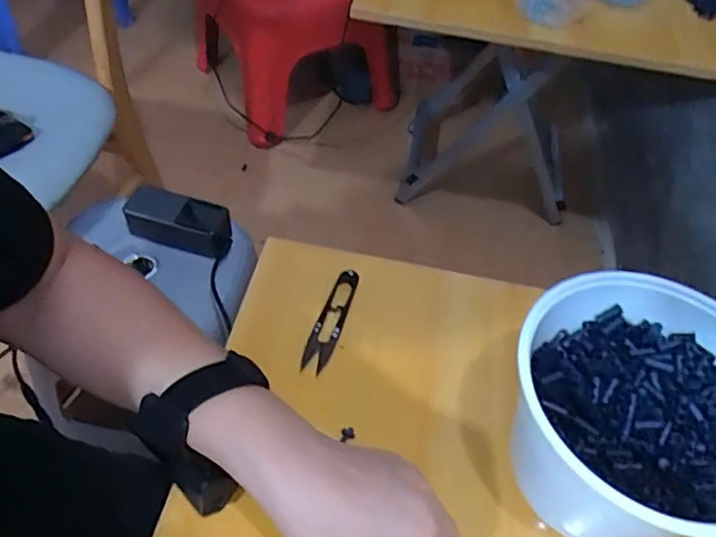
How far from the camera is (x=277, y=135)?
1.308 metres

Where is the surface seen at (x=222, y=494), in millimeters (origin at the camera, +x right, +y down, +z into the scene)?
(-84, 139, 371)

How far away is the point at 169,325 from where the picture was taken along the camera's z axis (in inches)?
14.33

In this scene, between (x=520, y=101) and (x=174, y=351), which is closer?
(x=174, y=351)

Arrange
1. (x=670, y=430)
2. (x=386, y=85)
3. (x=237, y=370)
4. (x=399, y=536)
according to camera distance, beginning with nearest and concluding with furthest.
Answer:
(x=399, y=536) < (x=237, y=370) < (x=670, y=430) < (x=386, y=85)

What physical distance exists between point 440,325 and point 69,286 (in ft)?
0.929

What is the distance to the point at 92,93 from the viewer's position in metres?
0.851

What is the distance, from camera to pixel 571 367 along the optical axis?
40.7cm

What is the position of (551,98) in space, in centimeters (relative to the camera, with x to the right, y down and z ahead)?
(37.9, -33.3, 117.8)

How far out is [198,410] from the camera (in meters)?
0.329

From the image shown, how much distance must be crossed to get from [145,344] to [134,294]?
40mm

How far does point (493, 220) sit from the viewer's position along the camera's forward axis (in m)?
1.301

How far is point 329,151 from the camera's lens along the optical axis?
1319 millimetres

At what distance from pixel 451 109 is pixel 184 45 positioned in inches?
31.83

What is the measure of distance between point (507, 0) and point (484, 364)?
2.011ft

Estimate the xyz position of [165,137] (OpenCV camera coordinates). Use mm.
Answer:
(-432, -292, 1348)

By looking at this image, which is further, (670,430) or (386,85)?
(386,85)

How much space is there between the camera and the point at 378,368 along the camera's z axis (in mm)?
475

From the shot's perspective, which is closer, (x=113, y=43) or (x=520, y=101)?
(x=113, y=43)

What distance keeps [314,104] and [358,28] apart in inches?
7.38

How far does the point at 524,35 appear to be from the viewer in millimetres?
802

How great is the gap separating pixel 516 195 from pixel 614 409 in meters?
1.173

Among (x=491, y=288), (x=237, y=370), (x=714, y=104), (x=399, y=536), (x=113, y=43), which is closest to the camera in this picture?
(x=399, y=536)
